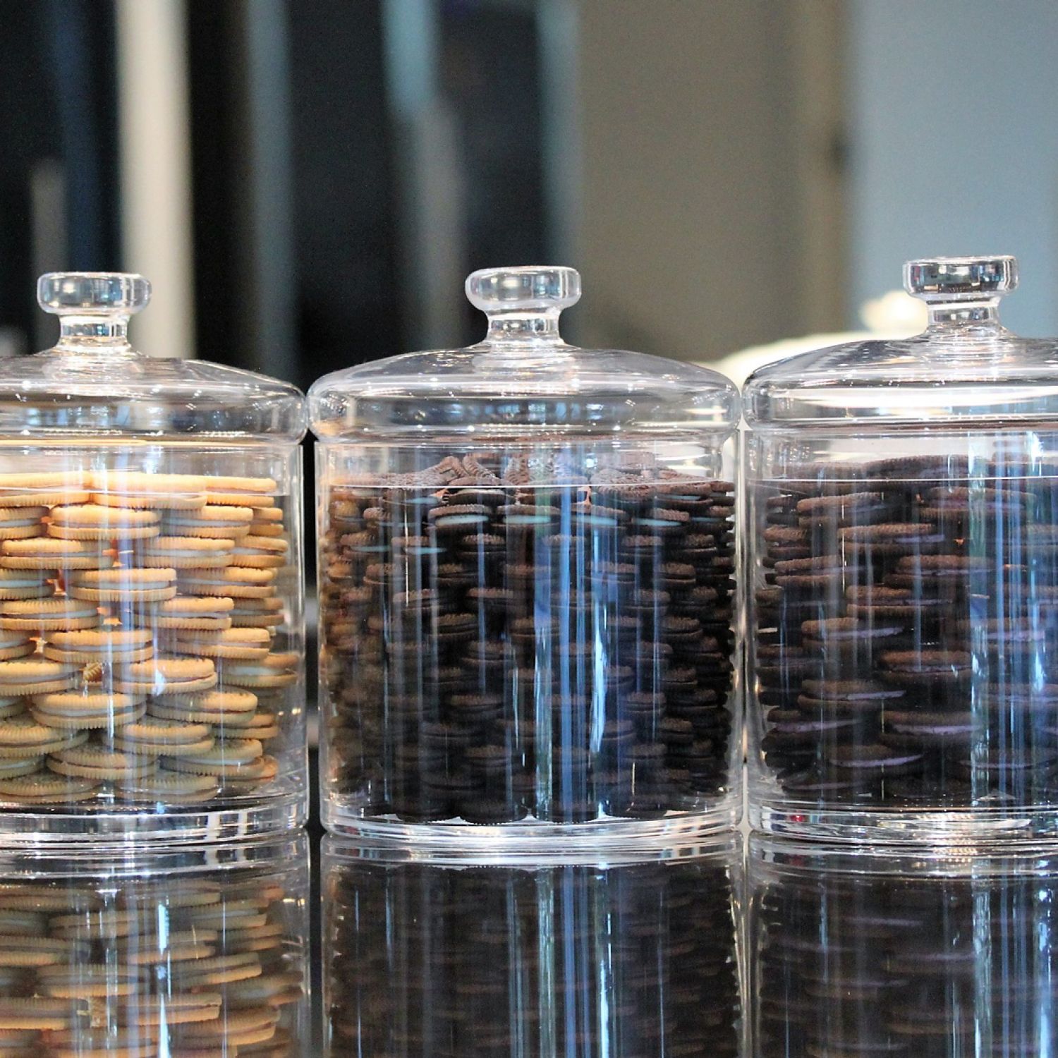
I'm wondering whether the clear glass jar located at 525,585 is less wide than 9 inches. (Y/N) Y
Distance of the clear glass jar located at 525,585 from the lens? 36.4 inches
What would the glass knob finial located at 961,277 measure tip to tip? 1.8 inches
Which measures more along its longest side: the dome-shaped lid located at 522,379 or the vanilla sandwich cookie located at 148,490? the dome-shaped lid
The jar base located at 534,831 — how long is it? 6.3 inches
